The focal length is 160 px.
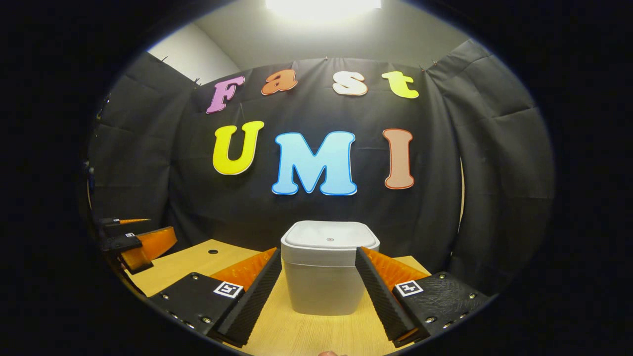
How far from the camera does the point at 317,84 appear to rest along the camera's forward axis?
2.218 ft

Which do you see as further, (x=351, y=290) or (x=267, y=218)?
(x=267, y=218)

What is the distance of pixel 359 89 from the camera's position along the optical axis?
2.141 feet

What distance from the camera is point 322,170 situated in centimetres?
63.6

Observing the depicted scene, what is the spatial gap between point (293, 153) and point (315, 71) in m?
0.584

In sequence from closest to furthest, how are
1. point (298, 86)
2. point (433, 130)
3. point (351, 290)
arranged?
point (351, 290) → point (433, 130) → point (298, 86)

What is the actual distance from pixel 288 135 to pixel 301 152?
4.37 inches

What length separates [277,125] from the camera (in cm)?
68.0

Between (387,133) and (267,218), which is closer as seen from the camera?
(387,133)

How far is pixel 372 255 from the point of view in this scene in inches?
5.02

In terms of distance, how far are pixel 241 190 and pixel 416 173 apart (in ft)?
2.701

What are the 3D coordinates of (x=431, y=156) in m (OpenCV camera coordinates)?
(0.538, -0.139, 0.601)

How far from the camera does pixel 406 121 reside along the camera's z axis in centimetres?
61.5

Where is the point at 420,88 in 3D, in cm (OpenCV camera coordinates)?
(58.8, -62.1, 60.6)

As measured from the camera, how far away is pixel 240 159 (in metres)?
0.680

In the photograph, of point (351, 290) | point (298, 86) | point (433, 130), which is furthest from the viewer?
point (298, 86)

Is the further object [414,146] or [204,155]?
[204,155]

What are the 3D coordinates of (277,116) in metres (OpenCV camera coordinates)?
(-0.199, -0.366, 0.686)

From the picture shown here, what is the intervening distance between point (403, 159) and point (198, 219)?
117.3 centimetres

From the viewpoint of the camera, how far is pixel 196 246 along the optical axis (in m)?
0.619

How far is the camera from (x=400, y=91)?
2.036ft

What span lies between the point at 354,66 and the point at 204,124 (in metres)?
0.996

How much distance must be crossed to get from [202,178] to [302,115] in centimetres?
66.4
